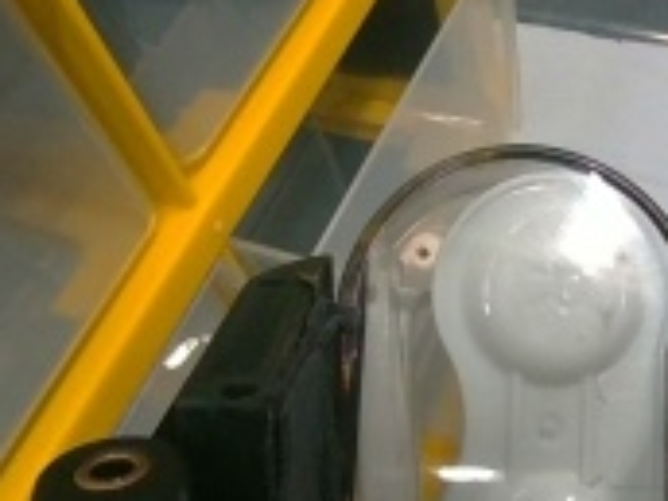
The camera is separated from point (370, 75) by 30.9 cm.
Measured from the camera, point (137, 394) is 16.5 cm away.
Between point (25, 133) and point (308, 29), the one closer to the camera is point (25, 133).
As far as I can tell, point (40, 91) is 14.3 cm from the camera.
Seen from the camera, point (106, 355) lies at a depth of 15.9 cm.
Point (137, 394) lies at a distance from point (106, 355) of about 1.1 cm.
From the lens, point (137, 36) is about 15.6 cm away.
